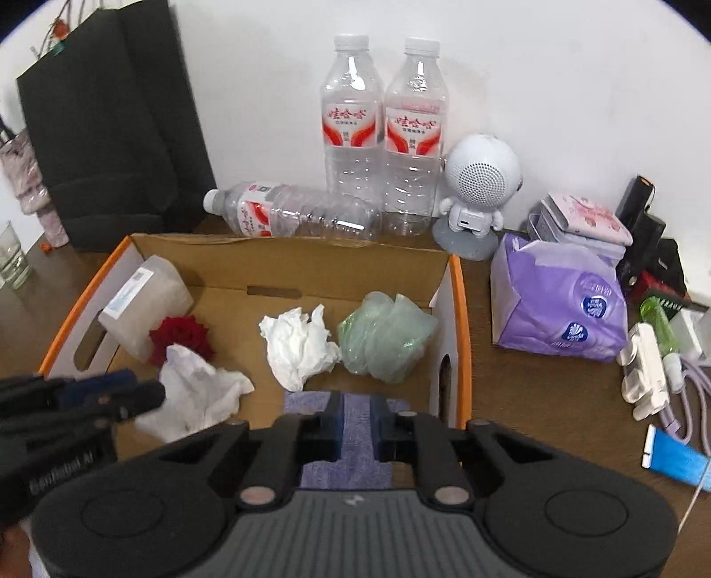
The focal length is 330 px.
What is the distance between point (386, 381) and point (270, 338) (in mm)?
96

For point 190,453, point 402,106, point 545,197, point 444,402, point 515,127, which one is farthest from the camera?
point 545,197

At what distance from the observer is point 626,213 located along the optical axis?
297mm

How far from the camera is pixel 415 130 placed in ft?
0.88

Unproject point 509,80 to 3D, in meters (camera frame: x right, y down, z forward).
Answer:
(0.157, -0.245, 0.246)

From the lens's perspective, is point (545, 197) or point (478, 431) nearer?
point (478, 431)

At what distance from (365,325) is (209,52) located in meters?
0.36

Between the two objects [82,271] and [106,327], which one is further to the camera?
[82,271]

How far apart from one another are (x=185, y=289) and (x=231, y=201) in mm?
118

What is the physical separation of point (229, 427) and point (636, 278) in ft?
1.47

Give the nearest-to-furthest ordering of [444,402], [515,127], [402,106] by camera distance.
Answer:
[444,402], [402,106], [515,127]

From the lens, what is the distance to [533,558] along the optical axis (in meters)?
0.04

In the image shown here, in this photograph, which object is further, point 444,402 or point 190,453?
point 444,402

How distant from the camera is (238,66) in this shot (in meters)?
0.28

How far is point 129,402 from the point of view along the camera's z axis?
0.422 ft

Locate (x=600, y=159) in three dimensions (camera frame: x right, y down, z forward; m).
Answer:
(0.290, -0.190, 0.279)

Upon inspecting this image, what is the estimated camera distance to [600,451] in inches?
8.27

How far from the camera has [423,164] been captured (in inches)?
11.64

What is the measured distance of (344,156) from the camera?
0.31 meters

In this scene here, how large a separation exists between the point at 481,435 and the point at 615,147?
40.0 centimetres

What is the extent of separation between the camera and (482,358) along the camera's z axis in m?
0.27

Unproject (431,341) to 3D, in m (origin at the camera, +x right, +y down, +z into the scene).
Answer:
(0.063, 0.018, 0.271)

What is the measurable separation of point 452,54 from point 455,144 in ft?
0.33
